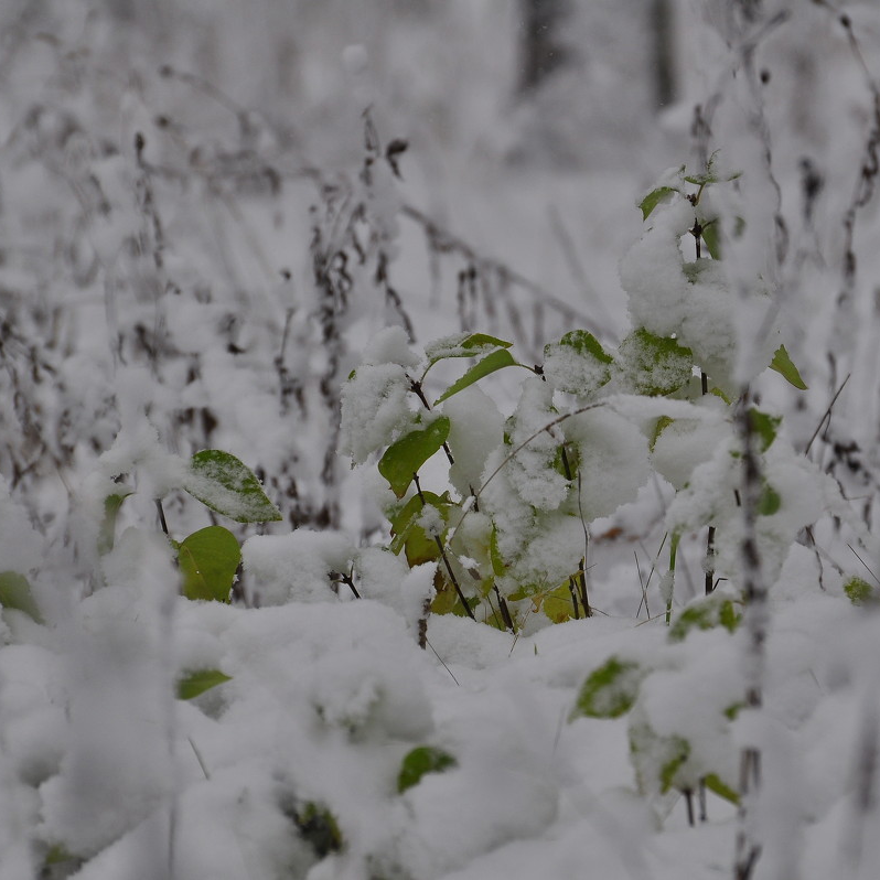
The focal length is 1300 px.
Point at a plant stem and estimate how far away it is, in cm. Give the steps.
Position in the image: (446, 558)
Endpoints: (412, 476), (472, 620)
Apparent span = √((472 - 412)² + (620 - 476)²) = 156 px
True span ≈ 10.5 cm
Depth = focal length · true span / apparent span = 1300 · 10.5 / 156 = 87.5 cm
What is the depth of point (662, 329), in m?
0.826
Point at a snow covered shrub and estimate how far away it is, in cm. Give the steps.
Position in the image: (578, 435)
Endpoints: (392, 525), (781, 346)
Apparent span = √((781 - 392)² + (525 - 346)²) = 428 px
True span ≈ 27.4 cm
Depth = focal length · true span / apparent span = 1300 · 27.4 / 428 = 83.2 cm
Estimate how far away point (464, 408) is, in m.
0.901
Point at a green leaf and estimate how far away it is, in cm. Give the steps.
Position in the image: (229, 487)
Endpoints: (191, 461), (277, 521)
Apparent span = √((277 - 191)² + (521 - 461)²) = 105 px
True span ≈ 6.8 cm
Depth = focal length · true span / apparent span = 1300 · 6.8 / 105 = 84.2 cm
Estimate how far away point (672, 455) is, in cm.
83.1
